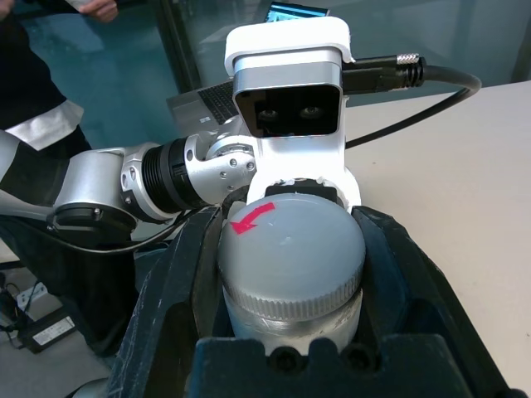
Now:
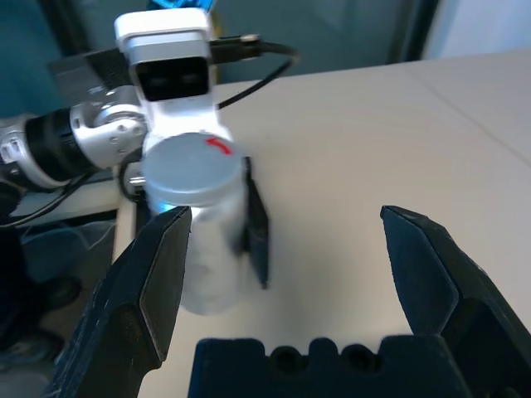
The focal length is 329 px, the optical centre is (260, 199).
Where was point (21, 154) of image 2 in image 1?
[136, 183]
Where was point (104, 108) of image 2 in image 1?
[218, 138]
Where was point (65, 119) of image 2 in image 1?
[180, 149]
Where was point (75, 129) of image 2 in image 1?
[187, 161]
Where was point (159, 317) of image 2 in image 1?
on the gripper
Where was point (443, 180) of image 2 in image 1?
out of view
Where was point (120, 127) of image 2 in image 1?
[232, 161]
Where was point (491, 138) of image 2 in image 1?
out of view
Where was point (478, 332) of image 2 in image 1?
on the gripper
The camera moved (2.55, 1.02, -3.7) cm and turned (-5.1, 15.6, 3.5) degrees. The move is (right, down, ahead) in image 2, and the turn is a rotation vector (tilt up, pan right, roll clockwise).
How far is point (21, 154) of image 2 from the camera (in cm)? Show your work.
Match in image 1: (136, 183)
Lens distortion: small
Without the rotation = (136, 183) rotated by (5.1, -15.6, -3.5) degrees = (15, 160)
Shift in x = 15 - 21 = -6 px, too small to triangulate
Estimated depth ~ 25.4 cm
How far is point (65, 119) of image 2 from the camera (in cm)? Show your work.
Match in image 1: (180, 149)
Lens distortion: small
Without the rotation = (180, 149) rotated by (5.1, -15.6, -3.5) degrees = (69, 119)
Shift in x = 69 - 65 = 4 px, too small to triangulate
Estimated depth ~ 25.3 cm
